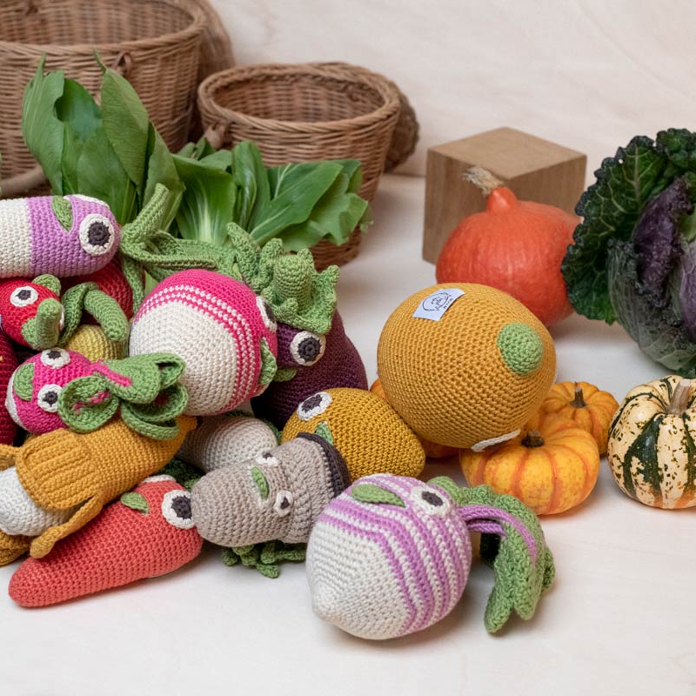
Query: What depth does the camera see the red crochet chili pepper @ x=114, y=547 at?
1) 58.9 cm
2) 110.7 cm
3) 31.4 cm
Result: 2
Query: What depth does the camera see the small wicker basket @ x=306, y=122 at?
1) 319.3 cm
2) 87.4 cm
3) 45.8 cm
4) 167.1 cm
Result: 4
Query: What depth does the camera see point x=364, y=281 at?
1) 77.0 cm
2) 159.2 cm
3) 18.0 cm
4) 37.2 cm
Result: 2
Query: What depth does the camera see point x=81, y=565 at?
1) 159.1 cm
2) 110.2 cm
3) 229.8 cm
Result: 2
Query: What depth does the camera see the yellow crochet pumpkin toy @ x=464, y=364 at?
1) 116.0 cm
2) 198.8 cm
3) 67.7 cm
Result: 1
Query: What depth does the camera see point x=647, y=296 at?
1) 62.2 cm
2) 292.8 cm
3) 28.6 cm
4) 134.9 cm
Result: 4
